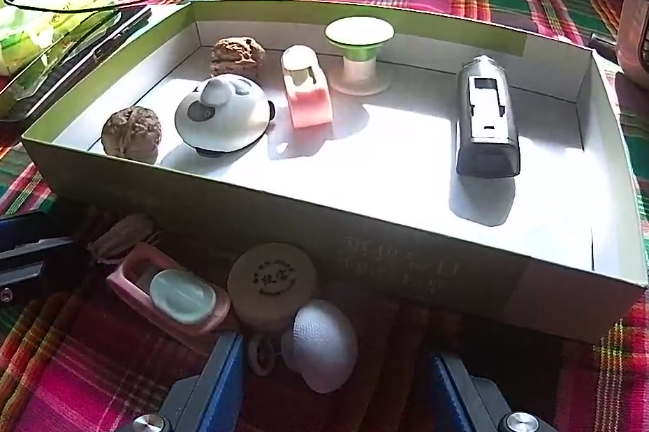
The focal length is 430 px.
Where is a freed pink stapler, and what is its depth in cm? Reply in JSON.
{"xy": [307, 88], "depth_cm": 18.3}
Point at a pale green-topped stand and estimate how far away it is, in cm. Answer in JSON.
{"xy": [358, 38], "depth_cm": 19.2}
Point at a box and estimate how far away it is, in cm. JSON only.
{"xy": [365, 192], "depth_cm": 16.8}
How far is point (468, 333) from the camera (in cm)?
13.0
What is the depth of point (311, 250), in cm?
13.6
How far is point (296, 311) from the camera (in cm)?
11.9
